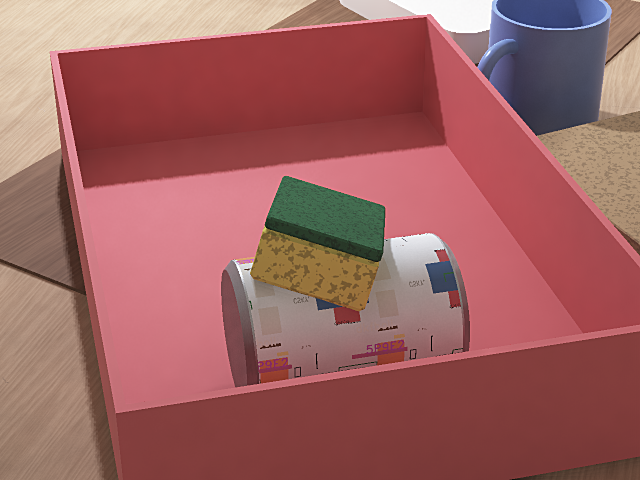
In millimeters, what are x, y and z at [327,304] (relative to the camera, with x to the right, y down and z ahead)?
(4, 30, 606)

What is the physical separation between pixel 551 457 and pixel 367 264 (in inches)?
4.89

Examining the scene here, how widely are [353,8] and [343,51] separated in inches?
8.70

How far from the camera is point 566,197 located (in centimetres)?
69.5

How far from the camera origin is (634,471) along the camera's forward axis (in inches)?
24.06

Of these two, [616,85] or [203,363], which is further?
[616,85]

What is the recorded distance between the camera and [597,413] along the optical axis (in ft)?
1.952

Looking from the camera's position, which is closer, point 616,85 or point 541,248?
point 541,248

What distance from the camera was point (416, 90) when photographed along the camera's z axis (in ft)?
3.011

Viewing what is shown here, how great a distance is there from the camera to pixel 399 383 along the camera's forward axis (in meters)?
0.556

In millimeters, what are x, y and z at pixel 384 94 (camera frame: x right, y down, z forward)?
(45, -103, 913)

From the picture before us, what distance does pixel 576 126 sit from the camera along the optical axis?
33.33 inches

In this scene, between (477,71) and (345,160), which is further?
(345,160)

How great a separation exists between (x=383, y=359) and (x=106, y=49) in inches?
13.33

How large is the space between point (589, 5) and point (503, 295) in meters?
0.273

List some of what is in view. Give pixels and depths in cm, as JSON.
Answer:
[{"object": "sponge", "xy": [321, 243], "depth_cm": 59.7}, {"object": "can", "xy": [341, 336], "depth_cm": 60.6}]

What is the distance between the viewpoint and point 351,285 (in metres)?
0.602

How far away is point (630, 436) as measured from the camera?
608mm
